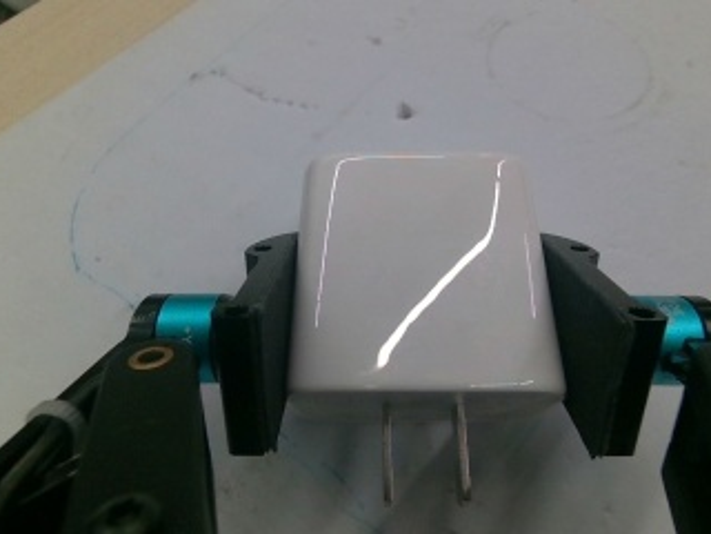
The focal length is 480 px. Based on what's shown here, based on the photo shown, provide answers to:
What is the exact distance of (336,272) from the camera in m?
0.09

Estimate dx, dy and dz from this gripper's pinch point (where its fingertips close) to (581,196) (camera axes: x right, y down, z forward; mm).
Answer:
(45, -25, 13)

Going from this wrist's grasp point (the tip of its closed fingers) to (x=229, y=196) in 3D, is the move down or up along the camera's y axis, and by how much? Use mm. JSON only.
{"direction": "up", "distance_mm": 25}

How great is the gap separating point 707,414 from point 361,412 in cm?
5.2

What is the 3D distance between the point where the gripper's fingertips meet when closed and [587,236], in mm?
47

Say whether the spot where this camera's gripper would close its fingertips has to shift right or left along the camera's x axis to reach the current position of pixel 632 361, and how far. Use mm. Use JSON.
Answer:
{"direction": "right", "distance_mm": 25}

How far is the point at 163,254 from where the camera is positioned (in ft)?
0.41

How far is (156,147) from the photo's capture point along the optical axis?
14.3 centimetres

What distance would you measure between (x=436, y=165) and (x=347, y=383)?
47mm

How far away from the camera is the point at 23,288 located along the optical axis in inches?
4.89

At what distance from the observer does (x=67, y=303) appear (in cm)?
12.1

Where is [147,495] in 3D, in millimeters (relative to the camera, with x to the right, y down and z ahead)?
(-20, 22, 47)

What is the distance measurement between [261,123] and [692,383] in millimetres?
124

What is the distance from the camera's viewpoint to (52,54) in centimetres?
17.9

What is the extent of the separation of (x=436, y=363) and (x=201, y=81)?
4.86 inches

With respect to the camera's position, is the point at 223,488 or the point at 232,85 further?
the point at 232,85

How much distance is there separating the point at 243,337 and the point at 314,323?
1.7 cm

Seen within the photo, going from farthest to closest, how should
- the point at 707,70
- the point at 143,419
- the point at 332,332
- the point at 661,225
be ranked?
the point at 707,70 → the point at 661,225 → the point at 332,332 → the point at 143,419

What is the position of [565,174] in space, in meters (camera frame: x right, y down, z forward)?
(0.057, -0.025, 0.128)

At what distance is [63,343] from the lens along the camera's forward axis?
0.12 m

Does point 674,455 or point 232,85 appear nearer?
point 674,455

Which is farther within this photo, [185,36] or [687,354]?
[185,36]

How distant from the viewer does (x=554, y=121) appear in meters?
0.14

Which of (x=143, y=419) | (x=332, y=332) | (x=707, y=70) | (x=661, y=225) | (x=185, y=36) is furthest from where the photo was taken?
(x=185, y=36)

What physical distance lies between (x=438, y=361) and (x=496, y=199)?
0.04 meters

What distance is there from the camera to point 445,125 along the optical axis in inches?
5.47

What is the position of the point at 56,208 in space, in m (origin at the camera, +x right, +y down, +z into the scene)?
(-0.083, -0.016, 0.135)
